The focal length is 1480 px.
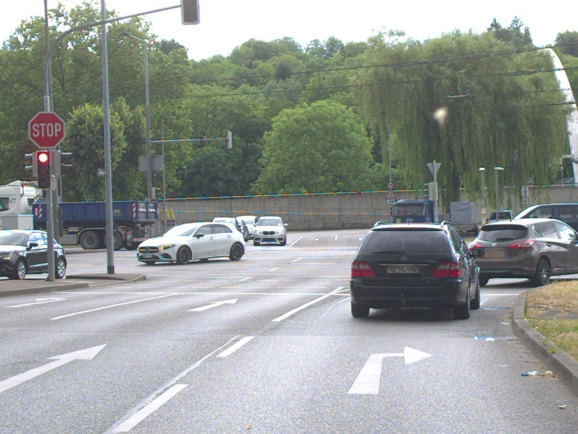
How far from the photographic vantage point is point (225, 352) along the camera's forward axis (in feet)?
54.1

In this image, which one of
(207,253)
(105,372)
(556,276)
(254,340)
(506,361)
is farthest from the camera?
(207,253)

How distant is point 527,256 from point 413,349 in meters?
16.3

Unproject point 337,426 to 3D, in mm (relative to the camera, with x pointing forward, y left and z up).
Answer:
(10525, -348, -1482)

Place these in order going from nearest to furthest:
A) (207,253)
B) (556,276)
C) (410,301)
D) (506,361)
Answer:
(506,361), (410,301), (556,276), (207,253)

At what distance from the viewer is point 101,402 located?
1194cm

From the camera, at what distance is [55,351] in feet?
53.5

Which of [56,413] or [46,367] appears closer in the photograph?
[56,413]

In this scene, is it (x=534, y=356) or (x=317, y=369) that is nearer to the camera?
(x=317, y=369)

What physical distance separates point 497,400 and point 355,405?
1199 millimetres

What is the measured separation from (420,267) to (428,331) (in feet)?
5.31

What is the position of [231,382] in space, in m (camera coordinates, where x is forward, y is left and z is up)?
(13.33, 0.52, -1.48)

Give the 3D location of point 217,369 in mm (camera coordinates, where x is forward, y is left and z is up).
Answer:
(14429, 696, -1483)

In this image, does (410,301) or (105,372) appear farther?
(410,301)

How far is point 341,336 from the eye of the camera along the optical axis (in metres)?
18.9

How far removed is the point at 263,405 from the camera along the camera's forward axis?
1167 centimetres

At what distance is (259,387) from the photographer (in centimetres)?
1268

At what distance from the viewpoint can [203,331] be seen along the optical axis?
19629mm

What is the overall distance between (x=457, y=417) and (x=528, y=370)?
337 centimetres

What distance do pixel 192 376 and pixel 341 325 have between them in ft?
25.1

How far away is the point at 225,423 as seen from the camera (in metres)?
10.6

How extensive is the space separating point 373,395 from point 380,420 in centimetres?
155

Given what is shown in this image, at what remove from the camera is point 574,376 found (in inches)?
517
